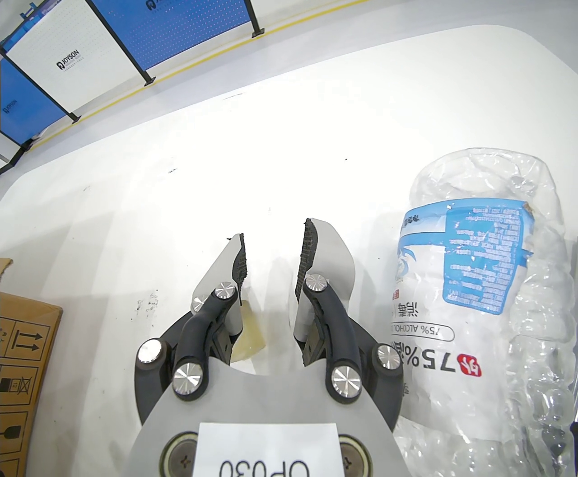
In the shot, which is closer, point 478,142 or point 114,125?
point 478,142

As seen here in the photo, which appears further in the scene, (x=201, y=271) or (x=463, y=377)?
(x=201, y=271)

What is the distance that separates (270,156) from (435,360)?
0.682ft

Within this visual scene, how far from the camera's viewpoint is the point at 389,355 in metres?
0.07

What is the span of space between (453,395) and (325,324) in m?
0.05

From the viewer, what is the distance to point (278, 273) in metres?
0.16

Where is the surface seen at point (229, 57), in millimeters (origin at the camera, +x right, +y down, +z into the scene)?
(-460, -1706, 2030)

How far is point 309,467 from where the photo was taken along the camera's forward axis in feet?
0.15

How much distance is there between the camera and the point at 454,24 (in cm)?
121.6

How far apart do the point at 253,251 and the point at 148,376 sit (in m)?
0.12

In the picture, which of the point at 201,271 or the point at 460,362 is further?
the point at 201,271

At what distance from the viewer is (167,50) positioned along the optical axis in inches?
83.77

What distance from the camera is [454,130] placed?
16.9 cm

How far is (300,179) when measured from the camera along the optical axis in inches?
7.80

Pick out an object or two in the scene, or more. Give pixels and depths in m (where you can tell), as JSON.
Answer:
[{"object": "glossy white table", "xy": [316, 150], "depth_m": 0.209}, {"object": "crinkled clear plastic wrap", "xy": [533, 292]}]

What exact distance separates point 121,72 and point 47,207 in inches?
115.06

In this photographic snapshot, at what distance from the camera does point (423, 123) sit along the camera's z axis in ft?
0.60

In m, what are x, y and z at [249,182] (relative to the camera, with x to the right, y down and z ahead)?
(-0.029, -0.051, 0.218)
